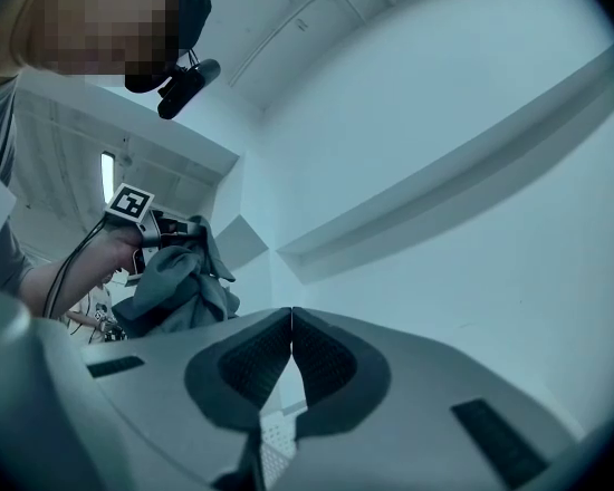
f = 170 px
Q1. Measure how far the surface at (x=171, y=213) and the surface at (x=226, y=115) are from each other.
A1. My estimate is 214.9 centimeters.

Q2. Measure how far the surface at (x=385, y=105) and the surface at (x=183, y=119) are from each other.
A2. My estimate is 104.4 centimeters.

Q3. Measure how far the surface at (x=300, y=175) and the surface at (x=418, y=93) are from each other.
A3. My estimate is 59.0 centimeters.

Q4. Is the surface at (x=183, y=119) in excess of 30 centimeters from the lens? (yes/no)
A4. Yes

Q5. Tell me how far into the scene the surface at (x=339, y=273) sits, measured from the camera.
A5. Somewhere near 67.8 centimeters.

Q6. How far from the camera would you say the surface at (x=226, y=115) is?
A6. It's 96.3 centimeters away.

